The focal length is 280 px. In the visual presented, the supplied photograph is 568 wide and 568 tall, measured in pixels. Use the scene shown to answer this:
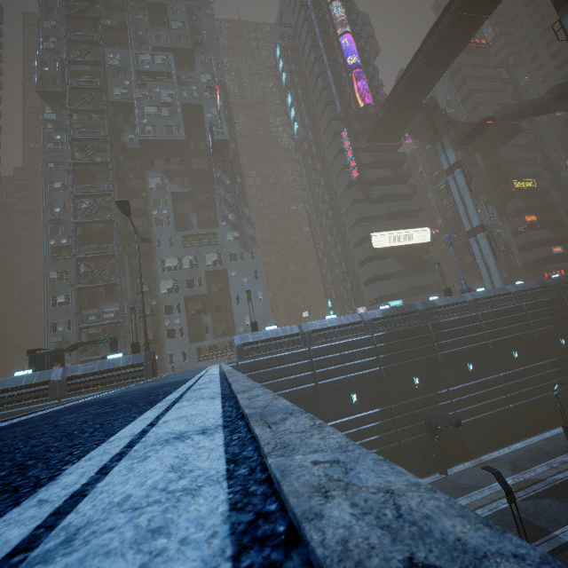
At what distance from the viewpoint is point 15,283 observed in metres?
57.7

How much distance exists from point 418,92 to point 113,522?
48.6 metres

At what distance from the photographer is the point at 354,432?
22.7m

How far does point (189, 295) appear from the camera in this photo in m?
36.6

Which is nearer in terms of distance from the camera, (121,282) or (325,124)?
(121,282)

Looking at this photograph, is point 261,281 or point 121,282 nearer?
point 121,282

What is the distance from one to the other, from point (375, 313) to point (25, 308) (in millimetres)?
68505

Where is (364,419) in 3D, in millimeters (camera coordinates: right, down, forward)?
(6549, 11035, 23156)

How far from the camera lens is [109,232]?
114 ft

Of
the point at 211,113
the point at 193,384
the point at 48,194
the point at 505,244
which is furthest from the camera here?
the point at 505,244

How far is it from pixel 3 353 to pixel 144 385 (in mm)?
69578

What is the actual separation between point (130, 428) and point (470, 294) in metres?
34.6

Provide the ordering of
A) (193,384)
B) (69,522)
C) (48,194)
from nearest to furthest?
(69,522), (193,384), (48,194)

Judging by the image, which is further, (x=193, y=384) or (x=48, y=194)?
(x=48, y=194)

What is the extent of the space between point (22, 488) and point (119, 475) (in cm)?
46

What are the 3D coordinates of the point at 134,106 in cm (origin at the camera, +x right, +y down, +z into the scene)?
(-2014, -2385, 3825)

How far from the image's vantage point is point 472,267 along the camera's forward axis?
1978 inches

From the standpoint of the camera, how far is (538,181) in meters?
49.8

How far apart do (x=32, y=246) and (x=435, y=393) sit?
81518 mm

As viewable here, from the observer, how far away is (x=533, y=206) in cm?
4838

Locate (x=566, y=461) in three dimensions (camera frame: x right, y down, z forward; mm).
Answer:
(21477, 13453, 21578)

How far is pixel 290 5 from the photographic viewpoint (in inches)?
2162

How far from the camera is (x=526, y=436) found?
26.2m
